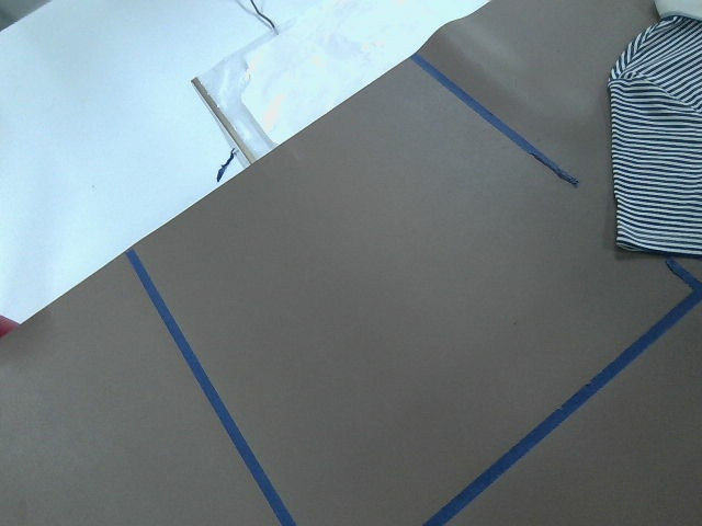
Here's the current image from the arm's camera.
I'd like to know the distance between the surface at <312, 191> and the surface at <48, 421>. ~34.9cm
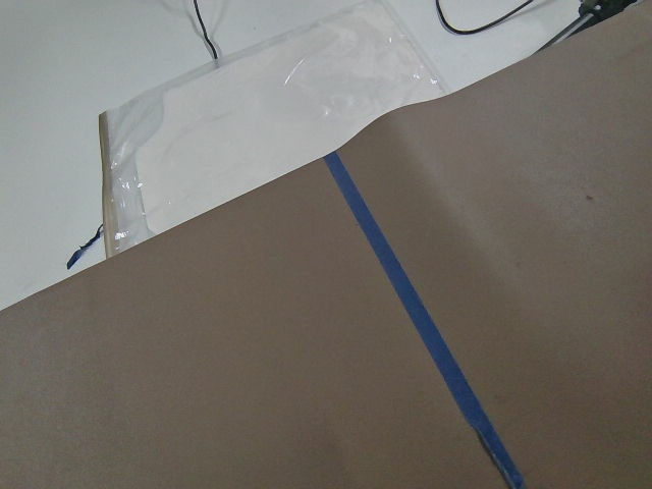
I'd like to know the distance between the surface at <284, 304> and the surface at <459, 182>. ~13.5cm
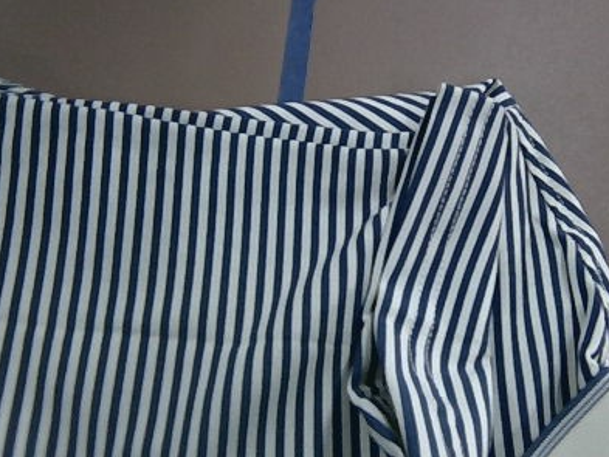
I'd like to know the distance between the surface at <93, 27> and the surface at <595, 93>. ~20.7cm
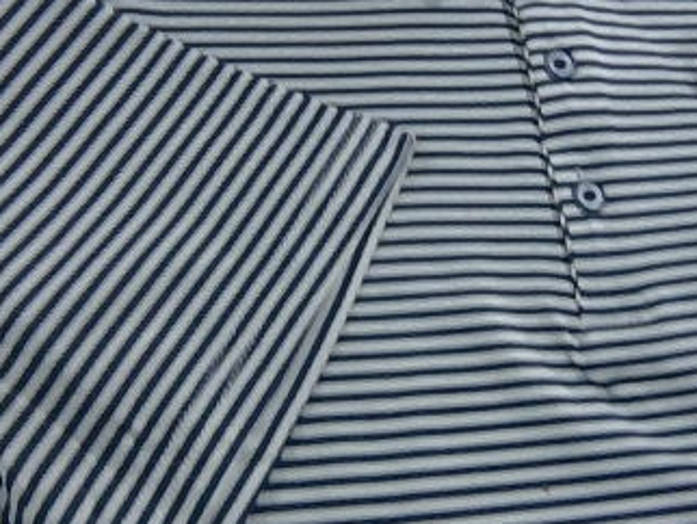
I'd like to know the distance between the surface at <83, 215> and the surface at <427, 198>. ~10.8cm
